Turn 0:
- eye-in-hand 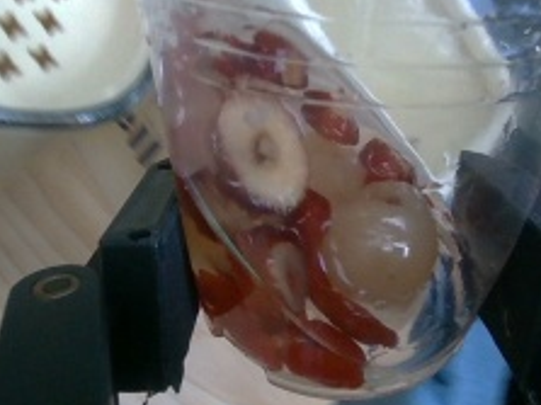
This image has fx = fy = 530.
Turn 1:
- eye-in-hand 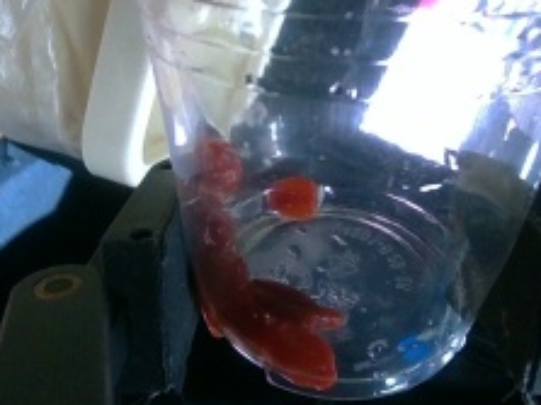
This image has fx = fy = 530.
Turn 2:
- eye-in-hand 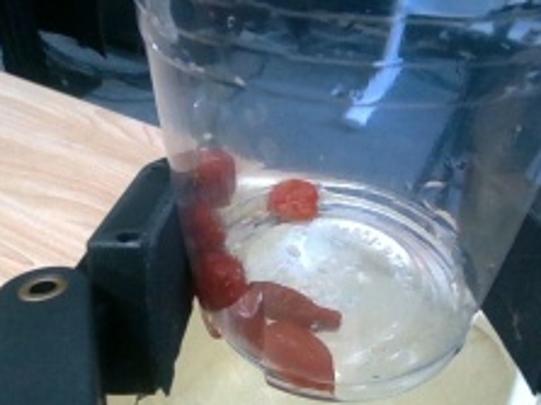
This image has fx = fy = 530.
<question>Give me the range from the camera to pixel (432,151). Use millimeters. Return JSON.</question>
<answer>{"result_mm": 63}</answer>
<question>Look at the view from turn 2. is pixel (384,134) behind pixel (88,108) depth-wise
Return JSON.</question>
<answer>{"result": false}</answer>
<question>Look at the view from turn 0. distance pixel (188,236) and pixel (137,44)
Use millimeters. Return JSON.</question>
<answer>{"result_mm": 79}</answer>
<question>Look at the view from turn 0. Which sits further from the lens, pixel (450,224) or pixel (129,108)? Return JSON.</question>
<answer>{"result": "pixel (129,108)"}</answer>
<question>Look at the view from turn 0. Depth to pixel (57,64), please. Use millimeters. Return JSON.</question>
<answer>{"result_mm": 141}</answer>
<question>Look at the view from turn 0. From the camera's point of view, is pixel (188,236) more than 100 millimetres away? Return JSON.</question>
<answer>{"result": false}</answer>
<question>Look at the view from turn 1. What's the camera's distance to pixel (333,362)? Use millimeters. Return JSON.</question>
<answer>{"result_mm": 78}</answer>
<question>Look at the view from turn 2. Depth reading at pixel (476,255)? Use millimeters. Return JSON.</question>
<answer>{"result_mm": 75}</answer>
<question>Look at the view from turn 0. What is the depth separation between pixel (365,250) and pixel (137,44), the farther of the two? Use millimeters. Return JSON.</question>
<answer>{"result_mm": 67}</answer>
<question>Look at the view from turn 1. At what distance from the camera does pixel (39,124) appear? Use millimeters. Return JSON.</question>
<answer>{"result_mm": 160}</answer>
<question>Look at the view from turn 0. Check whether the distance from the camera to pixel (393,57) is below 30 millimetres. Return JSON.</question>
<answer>{"result": false}</answer>
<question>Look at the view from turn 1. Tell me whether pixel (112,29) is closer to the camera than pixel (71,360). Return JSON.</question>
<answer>{"result": false}</answer>
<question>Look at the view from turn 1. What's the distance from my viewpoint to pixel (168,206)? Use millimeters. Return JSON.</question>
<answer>{"result_mm": 81}</answer>
